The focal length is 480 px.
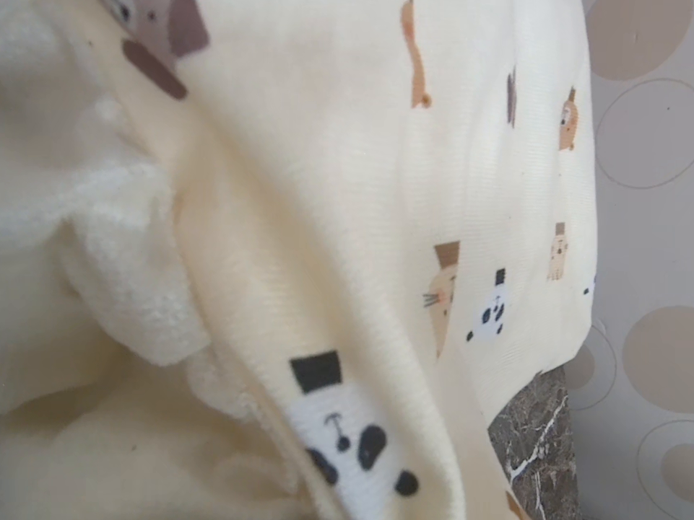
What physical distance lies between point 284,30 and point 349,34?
0.018 meters

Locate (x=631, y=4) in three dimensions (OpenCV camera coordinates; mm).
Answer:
(314, -261, 562)

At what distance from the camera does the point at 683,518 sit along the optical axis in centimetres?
50.7

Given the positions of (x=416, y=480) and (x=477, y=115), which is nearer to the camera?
(x=416, y=480)

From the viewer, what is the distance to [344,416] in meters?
0.083

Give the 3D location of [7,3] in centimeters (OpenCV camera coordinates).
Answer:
(-5.2, -3.6, 7.8)

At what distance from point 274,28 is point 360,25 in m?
0.025

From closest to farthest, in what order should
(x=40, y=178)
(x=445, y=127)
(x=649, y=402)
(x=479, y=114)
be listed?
(x=40, y=178) < (x=445, y=127) < (x=479, y=114) < (x=649, y=402)

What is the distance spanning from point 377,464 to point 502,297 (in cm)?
15.3

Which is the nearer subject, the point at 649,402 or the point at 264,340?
the point at 264,340

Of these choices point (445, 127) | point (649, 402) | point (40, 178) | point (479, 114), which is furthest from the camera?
point (649, 402)

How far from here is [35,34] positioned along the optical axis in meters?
0.079

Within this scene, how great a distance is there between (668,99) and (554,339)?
393 mm

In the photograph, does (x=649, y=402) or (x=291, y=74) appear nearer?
(x=291, y=74)

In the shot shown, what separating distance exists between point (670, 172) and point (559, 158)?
1.197 feet

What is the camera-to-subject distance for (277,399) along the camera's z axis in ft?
0.262

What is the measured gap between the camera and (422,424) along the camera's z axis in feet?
0.282

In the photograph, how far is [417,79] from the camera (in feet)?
0.473

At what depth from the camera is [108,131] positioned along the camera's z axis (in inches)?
3.21

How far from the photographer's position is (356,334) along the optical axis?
0.084 metres

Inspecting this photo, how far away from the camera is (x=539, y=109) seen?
238mm

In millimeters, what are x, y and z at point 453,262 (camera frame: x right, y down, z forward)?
(38, 2, 174)

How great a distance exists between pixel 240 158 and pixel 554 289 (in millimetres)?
232
